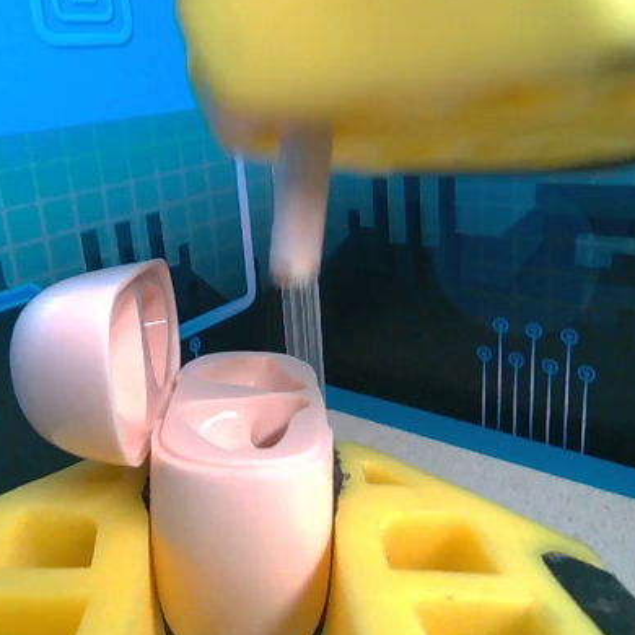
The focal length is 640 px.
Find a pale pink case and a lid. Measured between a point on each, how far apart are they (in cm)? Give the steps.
Pale pink case: pixel (230, 429), depth ≈ 7.1 cm
Lid: pixel (96, 357), depth ≈ 6.5 cm
Offset in the image plane ≈ 1.6 cm
Depth offset = 7.1 − 6.5 = 0.6 cm
Straight-line distance = √(offset in the image plane² + depth offset²) = √(1.6² + 0.6²) = 1.7 cm
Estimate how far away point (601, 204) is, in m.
0.623
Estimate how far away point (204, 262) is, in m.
0.771
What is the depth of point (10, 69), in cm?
56.8
